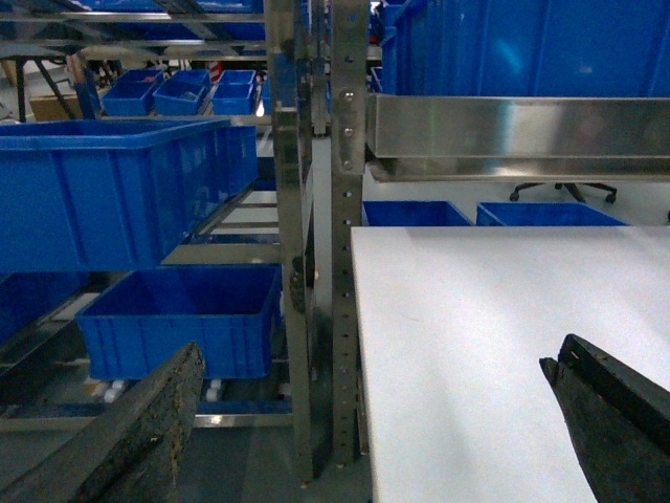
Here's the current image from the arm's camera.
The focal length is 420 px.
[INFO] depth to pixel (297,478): 1.045 m
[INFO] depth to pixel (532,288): 0.487 m
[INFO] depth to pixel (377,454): 0.297 m
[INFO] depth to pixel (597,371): 0.088 m
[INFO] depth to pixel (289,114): 0.601 m
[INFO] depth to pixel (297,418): 0.905 m
